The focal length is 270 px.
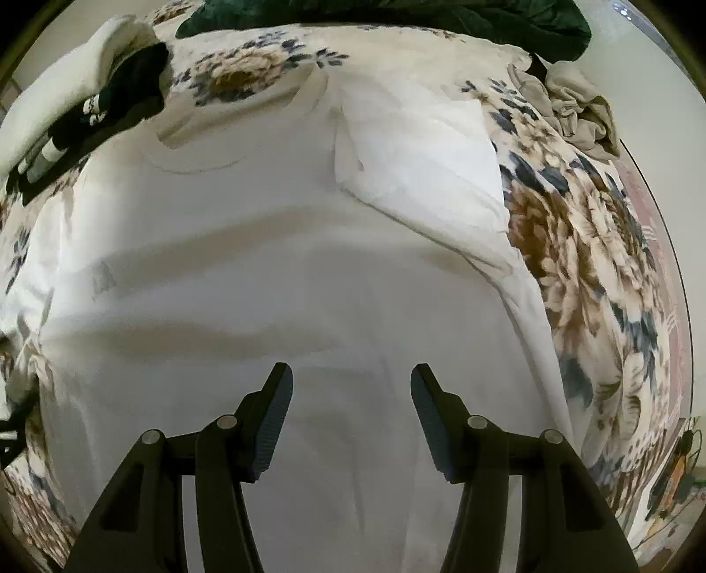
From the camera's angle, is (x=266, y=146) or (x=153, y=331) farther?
(x=266, y=146)

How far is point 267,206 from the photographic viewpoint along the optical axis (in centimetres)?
11.4

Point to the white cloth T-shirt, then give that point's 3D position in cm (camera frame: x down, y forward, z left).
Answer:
(274, 273), at (-1.0, 10.7, 3.1)

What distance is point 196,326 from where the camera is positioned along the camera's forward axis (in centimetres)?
9.9

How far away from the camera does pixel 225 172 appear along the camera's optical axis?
0.119 metres

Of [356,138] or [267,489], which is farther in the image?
[356,138]

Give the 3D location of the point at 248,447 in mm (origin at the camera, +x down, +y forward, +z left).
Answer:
(41, 62, 28)

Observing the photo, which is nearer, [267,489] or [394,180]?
[267,489]

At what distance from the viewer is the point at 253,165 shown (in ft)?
0.393

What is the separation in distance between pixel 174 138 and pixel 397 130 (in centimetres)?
14.1

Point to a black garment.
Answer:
[128,92]

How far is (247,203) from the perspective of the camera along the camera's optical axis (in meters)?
0.115

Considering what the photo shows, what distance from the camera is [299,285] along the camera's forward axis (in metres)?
0.106

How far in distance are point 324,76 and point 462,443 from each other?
21.2cm

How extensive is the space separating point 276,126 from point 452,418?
0.529 ft

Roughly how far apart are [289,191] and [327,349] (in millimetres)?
73

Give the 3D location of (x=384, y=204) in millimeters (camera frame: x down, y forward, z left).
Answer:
(-43, 119, -16)

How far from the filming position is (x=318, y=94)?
0.435ft

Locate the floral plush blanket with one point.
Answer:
(587, 246)

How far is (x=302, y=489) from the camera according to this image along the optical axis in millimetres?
84
